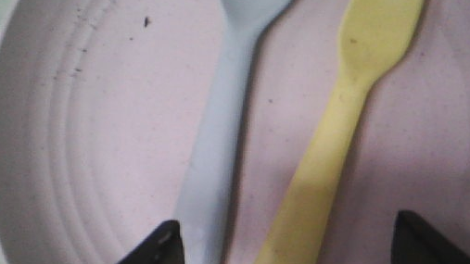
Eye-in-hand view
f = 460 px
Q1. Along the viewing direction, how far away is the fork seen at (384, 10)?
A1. 156 mm

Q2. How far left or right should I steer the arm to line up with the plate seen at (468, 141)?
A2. right by 58 mm

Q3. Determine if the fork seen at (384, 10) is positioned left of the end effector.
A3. no

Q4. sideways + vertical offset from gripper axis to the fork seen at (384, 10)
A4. right by 30 mm, then up by 53 mm

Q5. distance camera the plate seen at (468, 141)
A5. 153 mm

